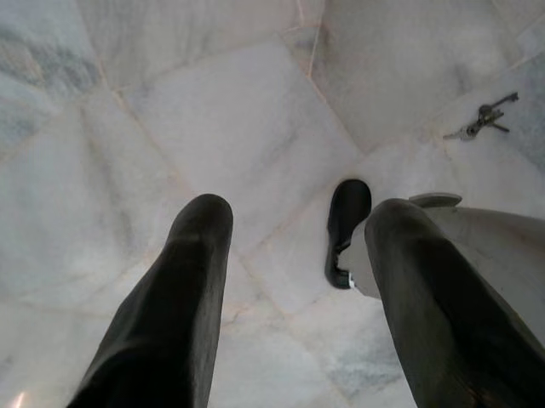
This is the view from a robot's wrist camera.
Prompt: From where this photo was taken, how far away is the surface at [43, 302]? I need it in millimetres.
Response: approx. 685 millimeters

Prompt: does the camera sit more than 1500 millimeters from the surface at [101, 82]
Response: nope

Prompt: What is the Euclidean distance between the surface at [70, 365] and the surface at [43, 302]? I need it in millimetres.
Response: approx. 142 millimeters

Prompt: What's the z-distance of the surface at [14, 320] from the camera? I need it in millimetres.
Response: approx. 693 millimeters

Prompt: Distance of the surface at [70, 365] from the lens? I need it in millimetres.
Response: approx. 697 millimeters

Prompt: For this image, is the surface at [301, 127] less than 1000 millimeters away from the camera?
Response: yep

